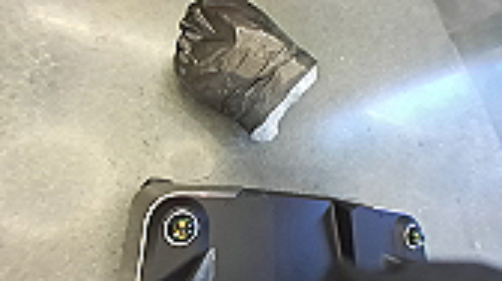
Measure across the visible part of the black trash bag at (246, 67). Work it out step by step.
Physical size ≈ 31.0 cm
Edges: (182, 21), (291, 100)
Apparent size = sqrt((291 - 182)^2 + (100 - 21)^2) = 135 px
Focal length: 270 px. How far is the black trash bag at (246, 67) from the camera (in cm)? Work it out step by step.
Distance = focal length * physical size / apparent size = 270 * 31.0 / 135 = 62.0 cm
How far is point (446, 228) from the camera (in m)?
1.20
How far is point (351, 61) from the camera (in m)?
1.11
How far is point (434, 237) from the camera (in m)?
1.16
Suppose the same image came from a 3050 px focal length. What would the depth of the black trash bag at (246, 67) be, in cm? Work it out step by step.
Distance = focal length * physical size / apparent size = 3050 * 31.0 / 135 = 700.4 cm
